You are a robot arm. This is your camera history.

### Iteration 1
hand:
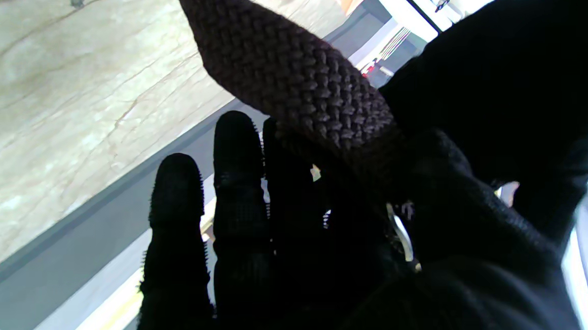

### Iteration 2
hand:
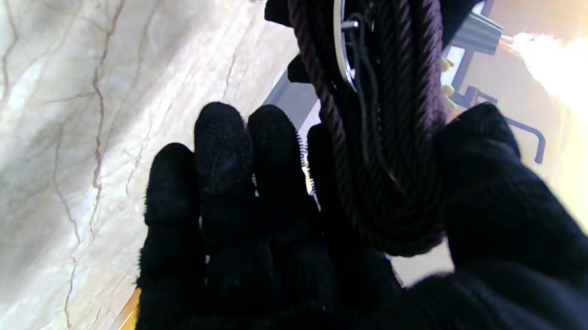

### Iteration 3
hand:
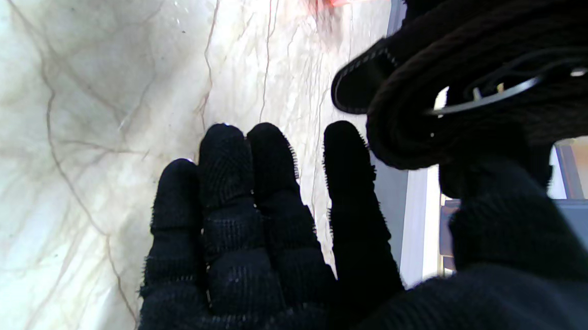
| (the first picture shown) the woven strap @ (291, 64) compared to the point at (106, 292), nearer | woven strap @ (291, 64) |
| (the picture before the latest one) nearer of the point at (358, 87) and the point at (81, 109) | point at (358, 87) |
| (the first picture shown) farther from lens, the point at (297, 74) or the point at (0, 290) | point at (0, 290) |
